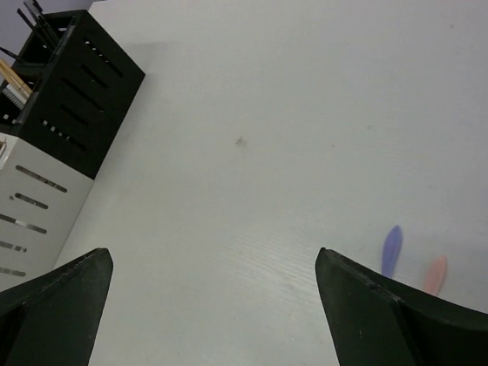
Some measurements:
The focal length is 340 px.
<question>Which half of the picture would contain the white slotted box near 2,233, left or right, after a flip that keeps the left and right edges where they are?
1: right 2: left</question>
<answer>2</answer>
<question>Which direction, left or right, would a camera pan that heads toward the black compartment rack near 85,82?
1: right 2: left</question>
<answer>2</answer>
